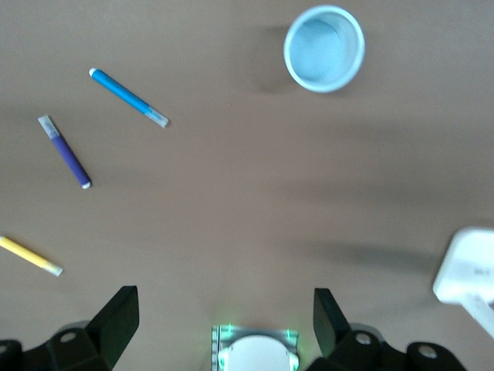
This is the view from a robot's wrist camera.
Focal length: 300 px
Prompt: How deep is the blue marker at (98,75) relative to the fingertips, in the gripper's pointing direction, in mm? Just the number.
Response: 304

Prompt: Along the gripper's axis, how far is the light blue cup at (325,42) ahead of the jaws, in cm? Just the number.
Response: 28.4

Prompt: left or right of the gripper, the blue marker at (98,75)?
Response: left

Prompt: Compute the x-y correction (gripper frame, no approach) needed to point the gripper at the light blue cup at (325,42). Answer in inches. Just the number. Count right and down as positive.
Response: 4.8, -9.1

